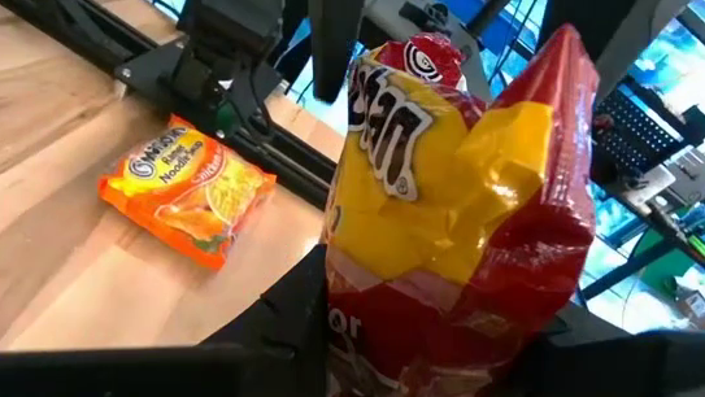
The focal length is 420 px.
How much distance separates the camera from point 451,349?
0.223ft

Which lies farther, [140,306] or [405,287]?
[140,306]

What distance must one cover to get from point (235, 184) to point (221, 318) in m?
0.12

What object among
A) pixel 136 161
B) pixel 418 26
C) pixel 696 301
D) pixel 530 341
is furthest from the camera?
pixel 696 301

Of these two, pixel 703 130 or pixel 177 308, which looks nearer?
pixel 177 308

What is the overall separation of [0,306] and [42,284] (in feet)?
0.08

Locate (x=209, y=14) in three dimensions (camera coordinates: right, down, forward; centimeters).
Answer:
(-12.1, -15.5, 35.3)

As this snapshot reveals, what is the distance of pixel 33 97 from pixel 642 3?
431mm

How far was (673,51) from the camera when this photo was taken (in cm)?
285.9

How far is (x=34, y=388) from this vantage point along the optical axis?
35mm

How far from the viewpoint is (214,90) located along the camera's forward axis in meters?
0.44

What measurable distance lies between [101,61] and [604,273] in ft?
11.78

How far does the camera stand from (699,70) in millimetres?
2861

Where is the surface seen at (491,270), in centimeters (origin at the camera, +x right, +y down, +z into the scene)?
(2.0, 1.0, 6.0)

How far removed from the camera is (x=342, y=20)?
0.09 m

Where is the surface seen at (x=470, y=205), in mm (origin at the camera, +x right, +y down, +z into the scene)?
(17, 1, 60)

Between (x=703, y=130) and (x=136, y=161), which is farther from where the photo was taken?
(x=703, y=130)

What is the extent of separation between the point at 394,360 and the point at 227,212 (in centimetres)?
30.0

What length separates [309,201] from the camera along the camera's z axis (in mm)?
481

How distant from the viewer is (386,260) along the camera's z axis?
0.224 feet

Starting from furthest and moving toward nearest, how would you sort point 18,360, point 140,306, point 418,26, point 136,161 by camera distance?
point 418,26, point 136,161, point 140,306, point 18,360

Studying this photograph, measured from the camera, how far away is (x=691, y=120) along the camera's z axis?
1.79 m

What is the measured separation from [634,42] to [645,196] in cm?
239.8
